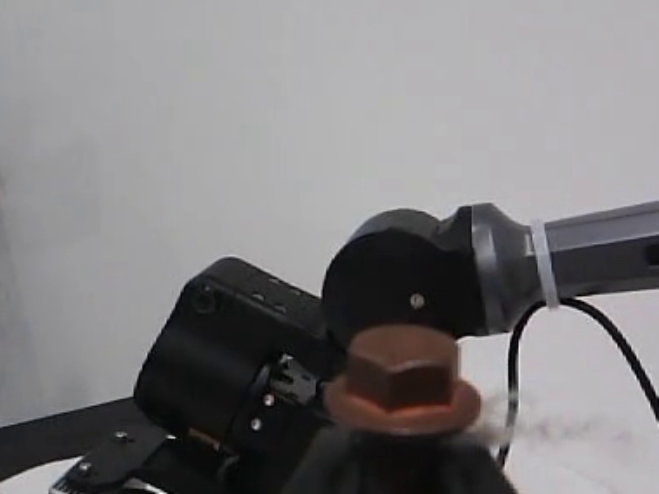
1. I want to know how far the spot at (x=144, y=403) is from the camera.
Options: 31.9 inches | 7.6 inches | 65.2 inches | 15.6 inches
15.6 inches
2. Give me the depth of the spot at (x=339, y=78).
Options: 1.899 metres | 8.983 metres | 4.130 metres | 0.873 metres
0.873 metres
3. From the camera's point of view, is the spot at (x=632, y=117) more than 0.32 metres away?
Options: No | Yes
Yes
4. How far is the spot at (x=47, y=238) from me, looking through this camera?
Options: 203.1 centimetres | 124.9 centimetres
124.9 centimetres
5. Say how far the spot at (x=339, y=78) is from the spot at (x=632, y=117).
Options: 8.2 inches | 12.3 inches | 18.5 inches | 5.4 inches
12.3 inches
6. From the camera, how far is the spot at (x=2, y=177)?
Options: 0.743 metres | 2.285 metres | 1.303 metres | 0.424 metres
1.303 metres
